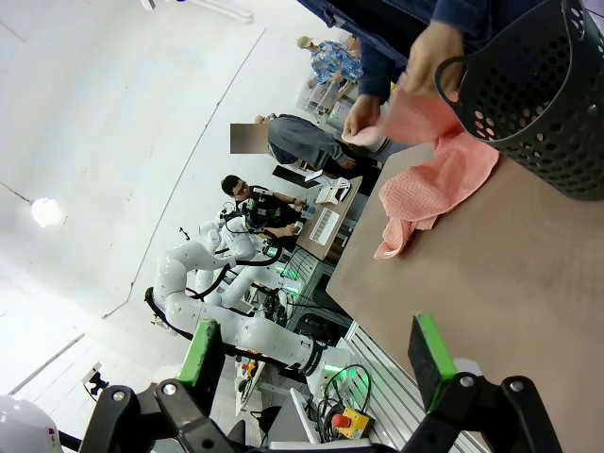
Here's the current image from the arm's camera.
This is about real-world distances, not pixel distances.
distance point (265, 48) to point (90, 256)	3.4 meters.
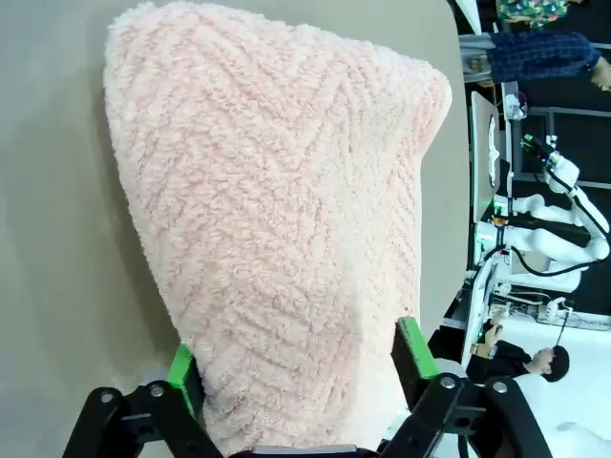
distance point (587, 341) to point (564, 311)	1.3 meters.
